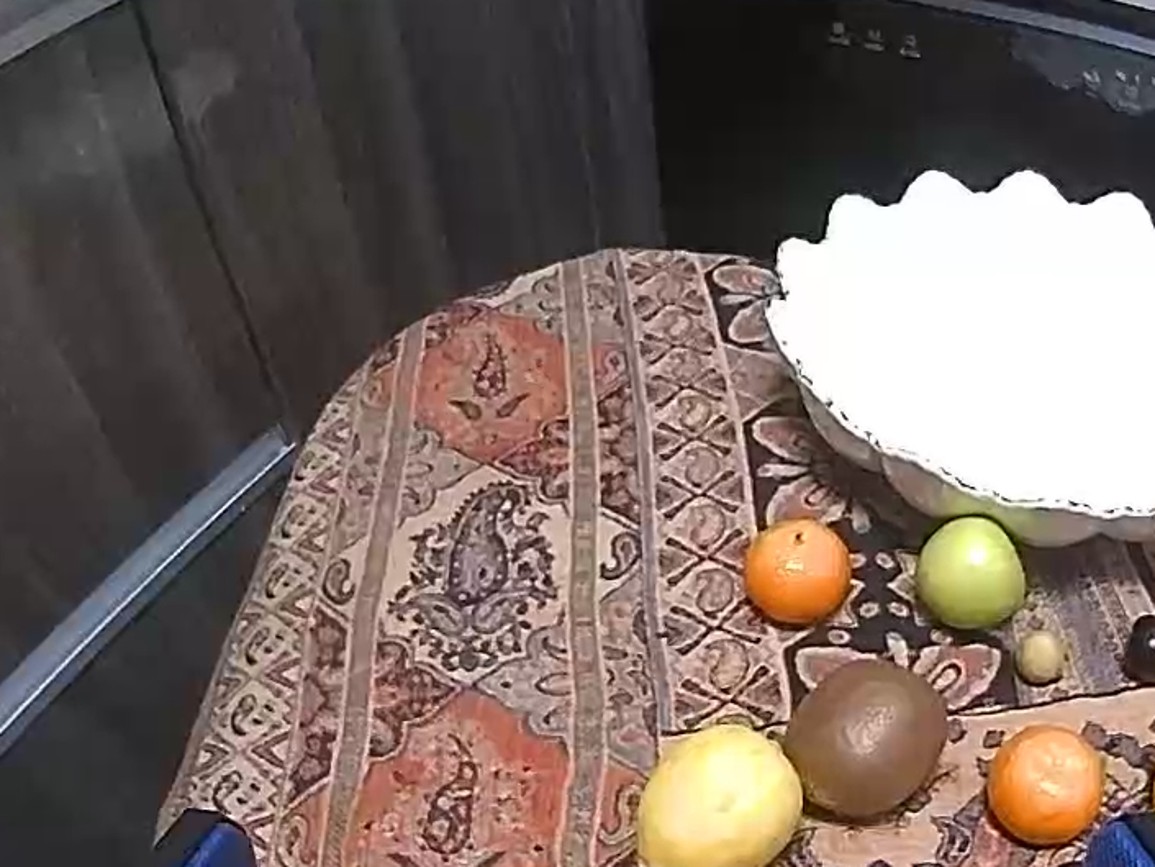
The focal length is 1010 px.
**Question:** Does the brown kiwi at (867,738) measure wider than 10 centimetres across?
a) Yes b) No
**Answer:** b

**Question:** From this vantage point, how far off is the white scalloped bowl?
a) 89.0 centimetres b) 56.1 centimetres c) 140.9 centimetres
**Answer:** b

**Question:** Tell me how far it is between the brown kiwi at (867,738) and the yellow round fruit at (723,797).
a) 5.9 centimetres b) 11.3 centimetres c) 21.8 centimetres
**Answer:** a

